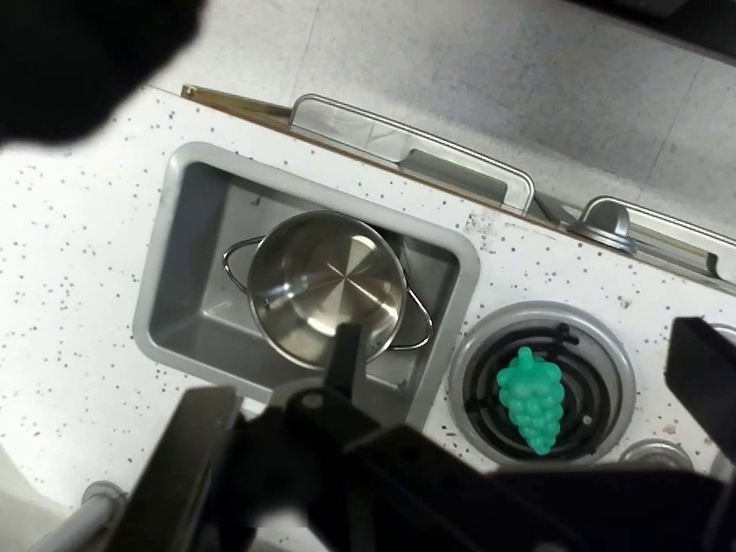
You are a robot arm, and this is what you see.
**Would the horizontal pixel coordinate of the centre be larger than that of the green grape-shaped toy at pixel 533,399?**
no

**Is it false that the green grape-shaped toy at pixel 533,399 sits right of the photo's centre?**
no

